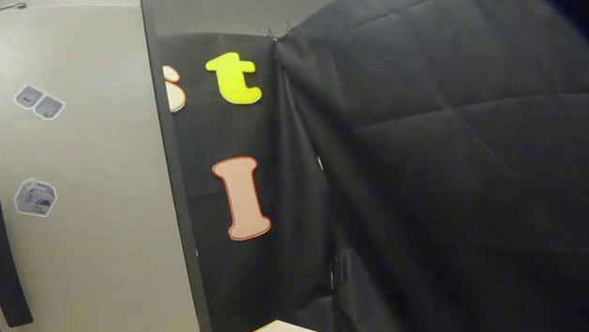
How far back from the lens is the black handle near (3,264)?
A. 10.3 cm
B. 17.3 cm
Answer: B
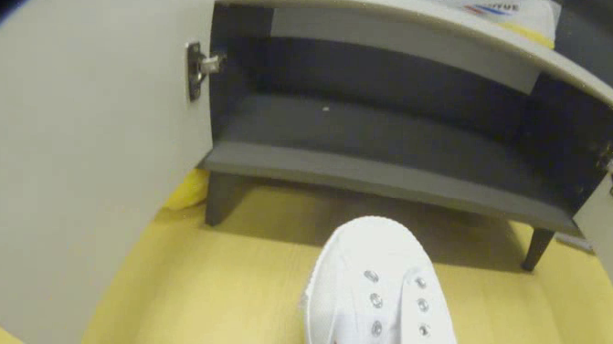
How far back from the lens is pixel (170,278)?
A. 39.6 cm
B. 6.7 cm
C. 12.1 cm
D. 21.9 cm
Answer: D
